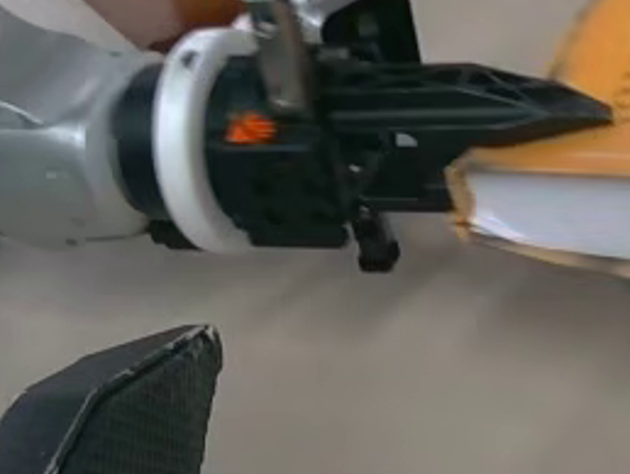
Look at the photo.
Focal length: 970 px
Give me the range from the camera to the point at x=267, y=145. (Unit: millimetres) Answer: 250 mm
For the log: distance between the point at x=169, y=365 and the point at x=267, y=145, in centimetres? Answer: 16.1 cm
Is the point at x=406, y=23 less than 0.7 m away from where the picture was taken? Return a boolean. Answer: True
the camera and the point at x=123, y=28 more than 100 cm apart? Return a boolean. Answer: False
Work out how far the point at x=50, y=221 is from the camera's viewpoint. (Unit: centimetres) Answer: 28.7 cm
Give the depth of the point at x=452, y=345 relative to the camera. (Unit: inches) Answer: 11.4 in
